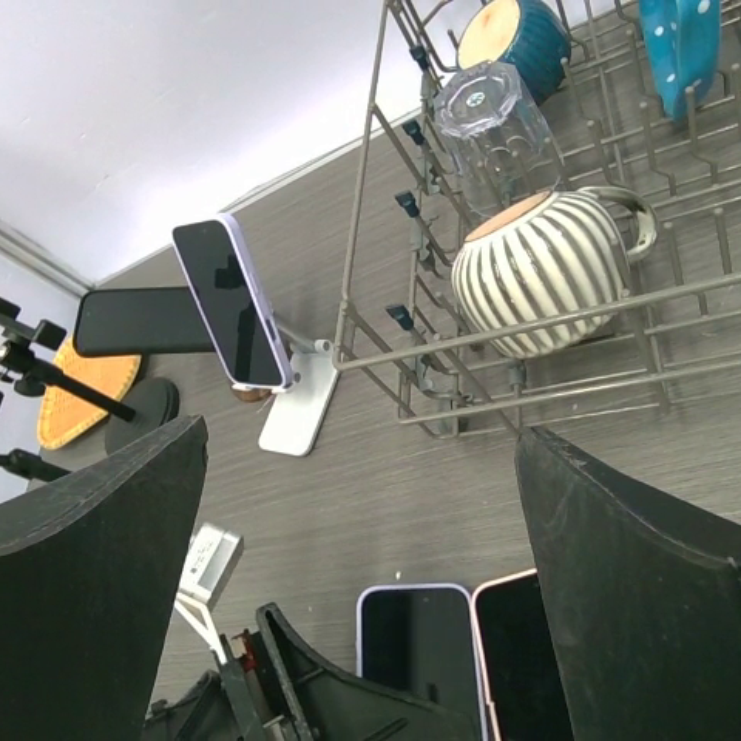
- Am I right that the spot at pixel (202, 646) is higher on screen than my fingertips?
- No.
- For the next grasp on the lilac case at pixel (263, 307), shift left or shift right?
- Left.
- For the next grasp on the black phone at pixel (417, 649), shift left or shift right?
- Right.
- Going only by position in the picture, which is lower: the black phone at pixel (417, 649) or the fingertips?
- The black phone at pixel (417, 649).
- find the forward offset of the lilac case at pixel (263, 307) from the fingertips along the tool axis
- 26.0cm.
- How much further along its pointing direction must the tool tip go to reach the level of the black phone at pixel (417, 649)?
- 2.9cm.
